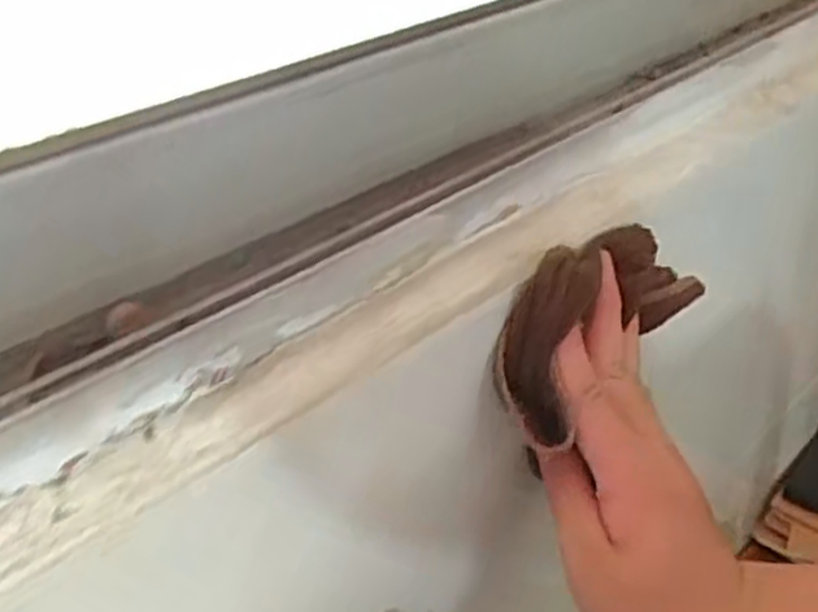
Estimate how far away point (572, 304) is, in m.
0.371
